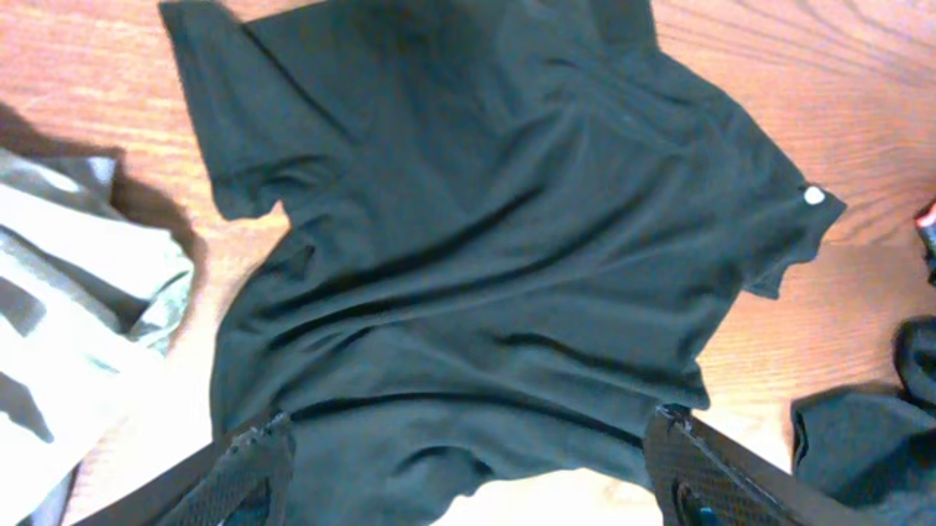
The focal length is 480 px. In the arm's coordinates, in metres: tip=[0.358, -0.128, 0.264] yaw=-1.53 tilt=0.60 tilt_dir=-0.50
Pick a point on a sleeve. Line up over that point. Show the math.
Sleeve: at (271, 132)
Going straight down, the gripper lands at: (346, 326)
Error right in the image ≈ -0.055 m
Error up in the image ≈ 0.137 m
Image right, in the arm's axes = (cos(yaw), sin(yaw)) = (cos(-1.53), sin(-1.53)) = (0.041, -0.999)
Image up, in the arm's axes = (-sin(yaw), cos(yaw)) = (0.999, 0.041)
Move = error right × image right + error up × image up = -0.055 × (0.041, -0.999) + 0.137 × (0.999, 0.041) = (0.135, 0.061) m
Goal = tip + move = (0.358, -0.128) + (0.135, 0.061) = (0.493, -0.067) m
Length of the move = √(0.135² + 0.061²) = 0.148 m
Lined up before moving (within 0.02 m)? 0.148 ≥ 0.02, so no
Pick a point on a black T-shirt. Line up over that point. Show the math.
Black T-shirt: at (544, 199)
Going straight down, the gripper lands at: (346, 326)
Error right in the image ≈ 0.161 m
Error up in the image ≈ 0.105 m
Image right, in the arm's axes = (cos(yaw), sin(yaw)) = (cos(-1.53), sin(-1.53)) = (0.041, -0.999)
Image up, in the arm's axes = (-sin(yaw), cos(yaw)) = (0.999, 0.041)
Move = error right × image right + error up × image up = 0.161 × (0.041, -0.999) + 0.105 × (0.999, 0.041) = (0.111, -0.157) m
Goal = tip + move = (0.358, -0.128) + (0.111, -0.157) = (0.469, -0.285) m
Length of the move = √(0.111² + (-0.157)²) = 0.192 m
Lined up before moving (within 0.02 m)? 0.192 ≥ 0.02, so no
